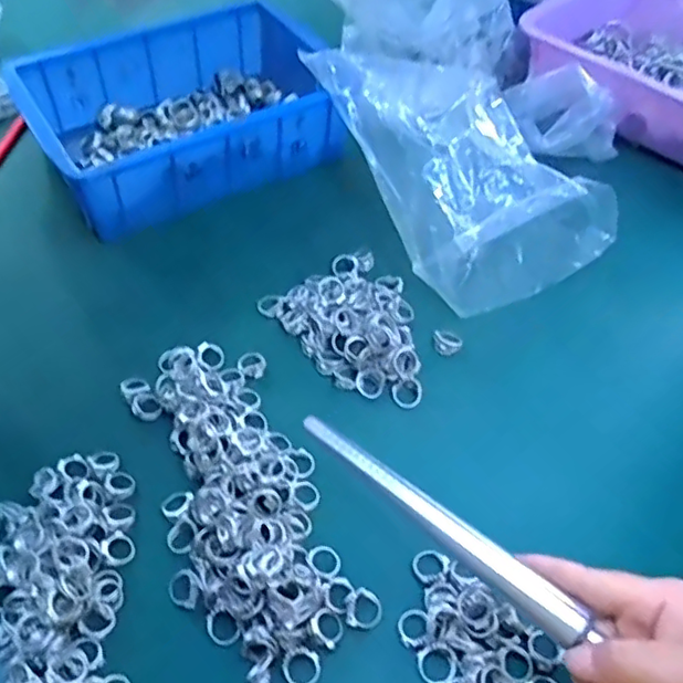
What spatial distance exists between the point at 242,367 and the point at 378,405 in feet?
0.368

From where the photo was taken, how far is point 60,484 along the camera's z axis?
1.423 feet

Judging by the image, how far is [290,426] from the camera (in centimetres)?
48.3

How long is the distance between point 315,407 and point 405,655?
189mm

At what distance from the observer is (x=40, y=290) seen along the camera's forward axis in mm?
556

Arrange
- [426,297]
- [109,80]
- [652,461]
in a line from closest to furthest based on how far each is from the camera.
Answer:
[652,461] < [426,297] < [109,80]

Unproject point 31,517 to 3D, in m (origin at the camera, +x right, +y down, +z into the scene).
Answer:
(-0.207, 0.118, 0.414)

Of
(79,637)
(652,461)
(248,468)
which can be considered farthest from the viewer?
(652,461)

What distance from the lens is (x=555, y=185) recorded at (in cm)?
55.8

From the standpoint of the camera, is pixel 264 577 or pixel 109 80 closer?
pixel 264 577

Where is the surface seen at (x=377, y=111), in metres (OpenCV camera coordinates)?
(0.031, -0.206, 0.598)

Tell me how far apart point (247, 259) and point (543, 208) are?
262mm

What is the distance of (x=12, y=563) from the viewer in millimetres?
380

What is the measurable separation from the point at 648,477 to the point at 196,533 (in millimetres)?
333

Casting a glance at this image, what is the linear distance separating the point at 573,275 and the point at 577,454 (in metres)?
0.170

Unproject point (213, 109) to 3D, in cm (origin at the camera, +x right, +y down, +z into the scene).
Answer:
(-13.5, -24.2, 68.7)

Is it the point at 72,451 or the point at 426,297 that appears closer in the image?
the point at 72,451

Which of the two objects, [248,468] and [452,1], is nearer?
[248,468]

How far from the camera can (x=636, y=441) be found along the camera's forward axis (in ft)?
1.658

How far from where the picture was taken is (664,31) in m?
0.792

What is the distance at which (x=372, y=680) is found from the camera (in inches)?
14.75

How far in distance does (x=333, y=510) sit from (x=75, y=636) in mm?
180

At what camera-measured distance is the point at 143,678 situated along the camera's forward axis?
0.365m
